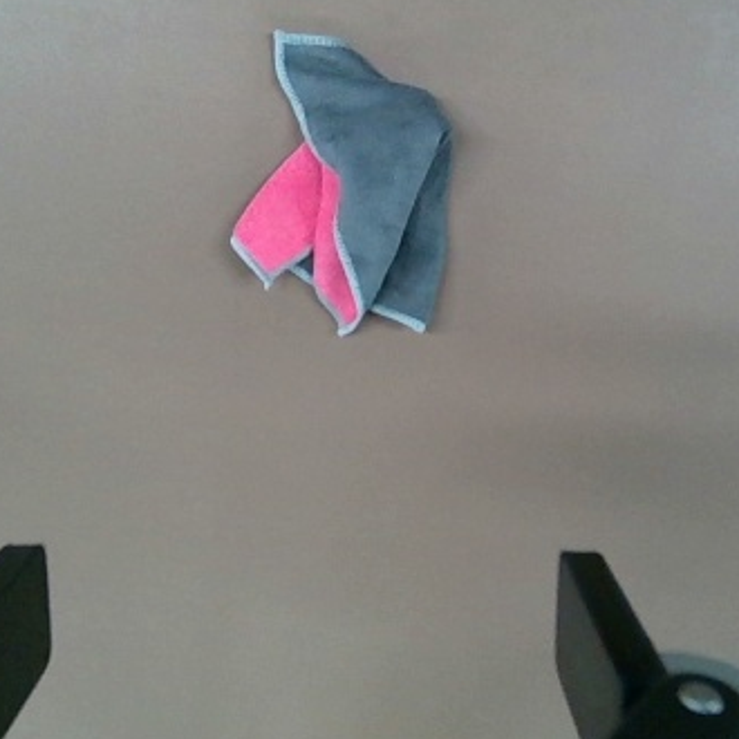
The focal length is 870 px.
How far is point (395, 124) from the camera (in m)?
0.53
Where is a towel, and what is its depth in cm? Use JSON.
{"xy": [375, 162], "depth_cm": 53.0}
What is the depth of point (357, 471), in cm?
60.2
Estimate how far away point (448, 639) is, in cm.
62.4
